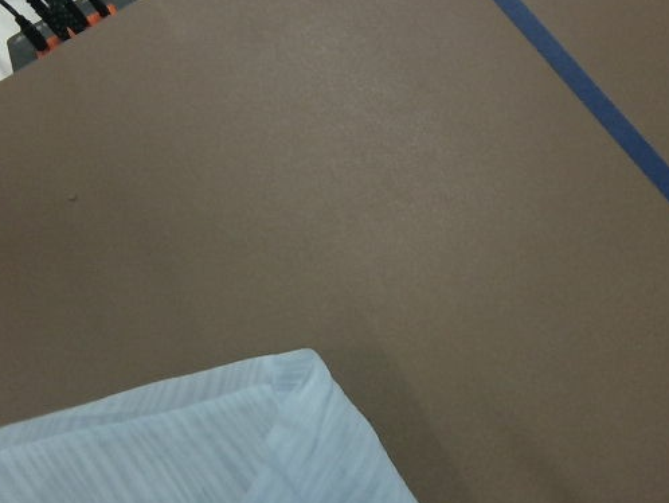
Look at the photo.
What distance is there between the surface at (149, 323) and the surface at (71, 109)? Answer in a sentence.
The distance separating the surface at (149, 323) and the surface at (71, 109) is roughly 0.114 m.
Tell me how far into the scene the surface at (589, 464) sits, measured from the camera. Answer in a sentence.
The surface at (589, 464) has a depth from the camera of 0.219 m.
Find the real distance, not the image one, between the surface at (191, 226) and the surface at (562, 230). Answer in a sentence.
In the real scene, the surface at (191, 226) and the surface at (562, 230) are separated by 0.155 m, point to point.
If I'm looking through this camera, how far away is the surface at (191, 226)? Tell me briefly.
The surface at (191, 226) sits 0.271 m from the camera.
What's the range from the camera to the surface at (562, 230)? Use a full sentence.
The distance between the camera and the surface at (562, 230) comes out to 0.246 m.
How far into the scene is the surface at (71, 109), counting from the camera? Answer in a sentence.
In camera coordinates, the surface at (71, 109) has a depth of 0.299 m.
